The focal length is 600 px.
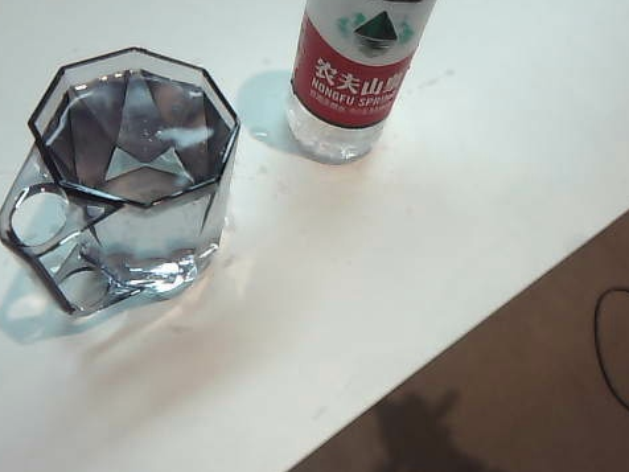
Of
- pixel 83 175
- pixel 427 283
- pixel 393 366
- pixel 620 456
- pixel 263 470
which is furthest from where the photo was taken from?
pixel 620 456

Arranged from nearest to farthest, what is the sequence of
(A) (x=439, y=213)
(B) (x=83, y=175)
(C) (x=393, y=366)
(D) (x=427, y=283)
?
(B) (x=83, y=175)
(C) (x=393, y=366)
(D) (x=427, y=283)
(A) (x=439, y=213)

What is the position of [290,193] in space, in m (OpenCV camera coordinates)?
(-0.015, -0.026, 0.369)

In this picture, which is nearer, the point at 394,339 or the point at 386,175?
the point at 394,339

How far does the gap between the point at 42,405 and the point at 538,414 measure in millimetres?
1059

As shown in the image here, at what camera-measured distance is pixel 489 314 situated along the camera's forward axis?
13.87 inches

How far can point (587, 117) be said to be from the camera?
45.5 cm

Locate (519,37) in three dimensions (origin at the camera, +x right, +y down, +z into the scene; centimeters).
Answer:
(16.4, -15.8, 48.6)

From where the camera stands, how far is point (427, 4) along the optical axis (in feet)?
0.99

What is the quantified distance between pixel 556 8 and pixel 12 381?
49.1 centimetres

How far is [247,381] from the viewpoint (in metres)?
0.31

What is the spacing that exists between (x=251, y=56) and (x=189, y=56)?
0.04m

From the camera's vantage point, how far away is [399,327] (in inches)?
13.26

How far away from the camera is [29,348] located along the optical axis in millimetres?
295

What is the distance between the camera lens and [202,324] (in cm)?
31.7

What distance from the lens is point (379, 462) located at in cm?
104.2

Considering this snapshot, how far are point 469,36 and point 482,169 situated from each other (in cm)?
12.9

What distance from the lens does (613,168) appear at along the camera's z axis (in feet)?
1.42

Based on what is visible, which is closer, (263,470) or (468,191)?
(263,470)

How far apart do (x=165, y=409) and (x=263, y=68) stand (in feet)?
0.78

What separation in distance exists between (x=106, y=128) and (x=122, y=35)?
0.16 meters

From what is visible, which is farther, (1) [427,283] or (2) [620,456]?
(2) [620,456]

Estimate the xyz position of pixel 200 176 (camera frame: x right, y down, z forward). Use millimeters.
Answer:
(-57, -29, 302)
